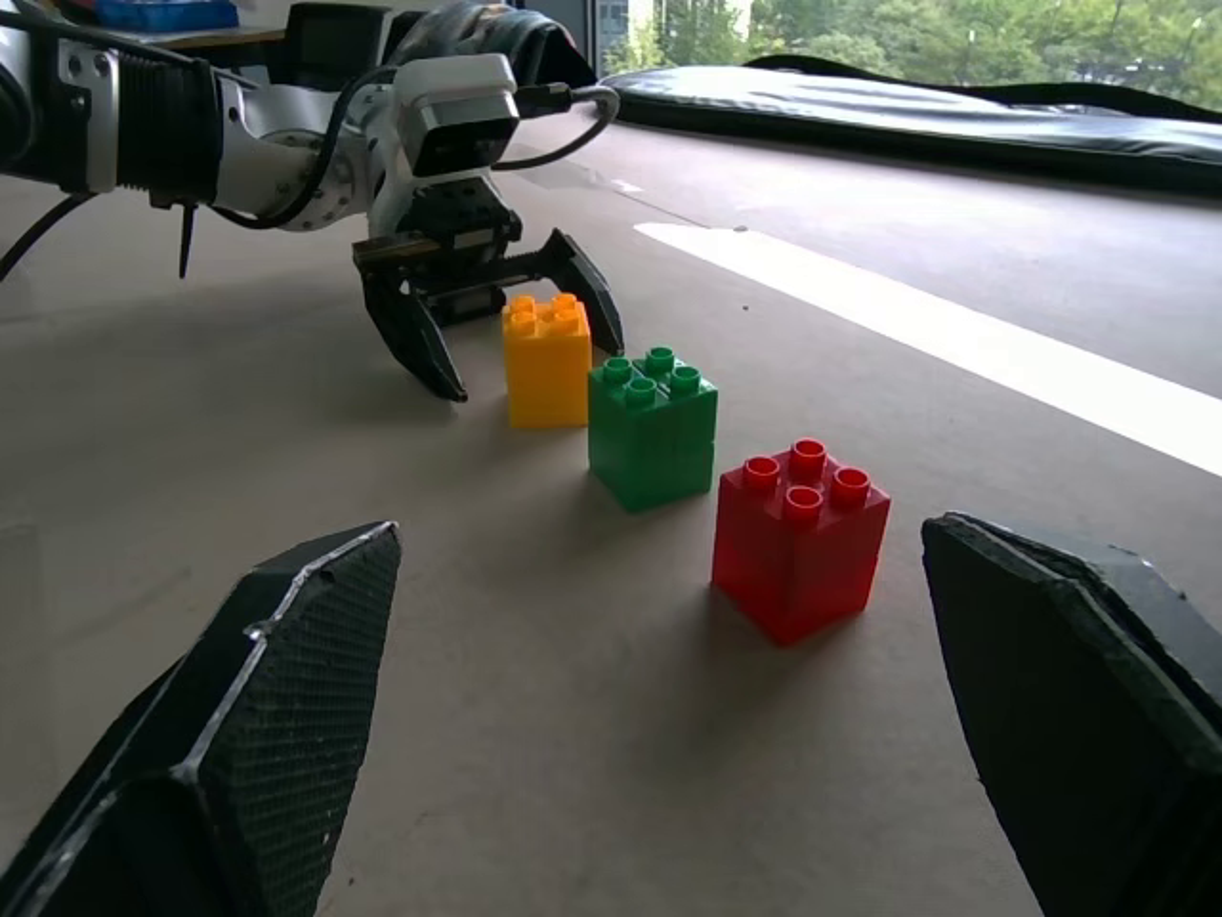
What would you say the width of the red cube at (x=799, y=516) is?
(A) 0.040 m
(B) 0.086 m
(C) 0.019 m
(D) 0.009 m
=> (A) 0.040 m
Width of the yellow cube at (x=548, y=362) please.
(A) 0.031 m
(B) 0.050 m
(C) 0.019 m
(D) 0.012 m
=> (A) 0.031 m
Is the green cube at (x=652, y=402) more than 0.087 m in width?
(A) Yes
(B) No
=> (B) No
